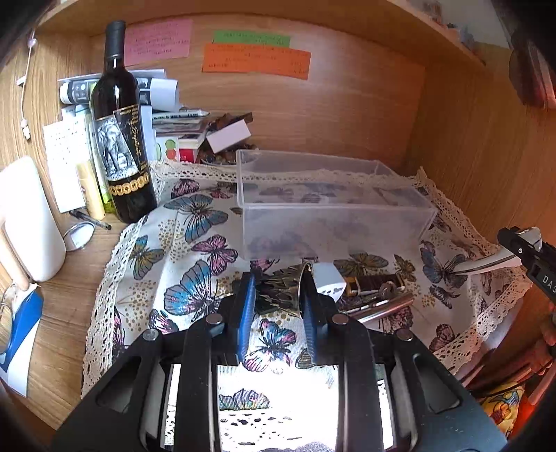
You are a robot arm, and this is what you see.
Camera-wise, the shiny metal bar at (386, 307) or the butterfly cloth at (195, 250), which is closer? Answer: The shiny metal bar
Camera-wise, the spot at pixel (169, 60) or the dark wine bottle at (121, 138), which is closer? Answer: The dark wine bottle at (121, 138)
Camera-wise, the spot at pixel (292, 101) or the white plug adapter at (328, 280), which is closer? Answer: The white plug adapter at (328, 280)
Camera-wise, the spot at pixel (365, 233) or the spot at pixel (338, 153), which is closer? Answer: The spot at pixel (365, 233)
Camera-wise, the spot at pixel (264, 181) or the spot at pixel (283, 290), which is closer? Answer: The spot at pixel (283, 290)
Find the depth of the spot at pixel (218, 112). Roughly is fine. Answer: 0.37 meters
